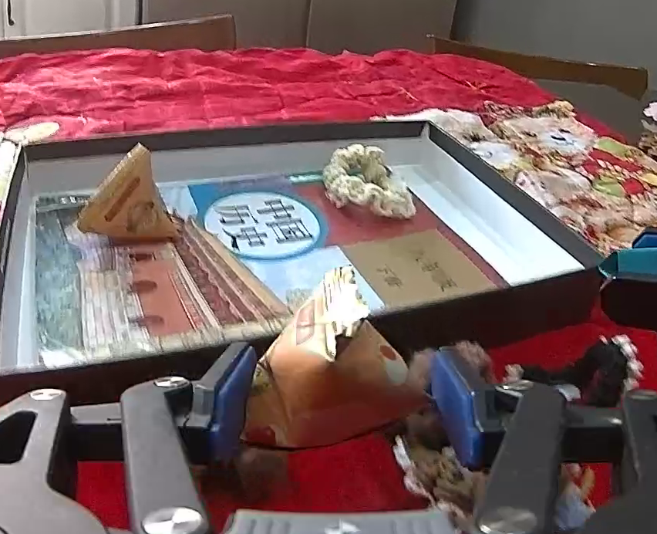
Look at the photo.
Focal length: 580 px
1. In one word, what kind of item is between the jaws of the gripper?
Packet
2. Could you check which is nearer to the camera, the shallow black box at (119, 369) or the cream scrunchie at (369, 180)?
the shallow black box
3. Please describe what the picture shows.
The picture shows a gripper with blue pads around an orange-brown packet, in front of a shallow black-rimmed box containing a book and small items on a table with a red cloth.
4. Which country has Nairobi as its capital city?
Kenya
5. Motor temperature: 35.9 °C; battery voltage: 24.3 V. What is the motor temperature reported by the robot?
The motor temperature is 35.9 °C.
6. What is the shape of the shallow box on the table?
The shallow box is rectangular.
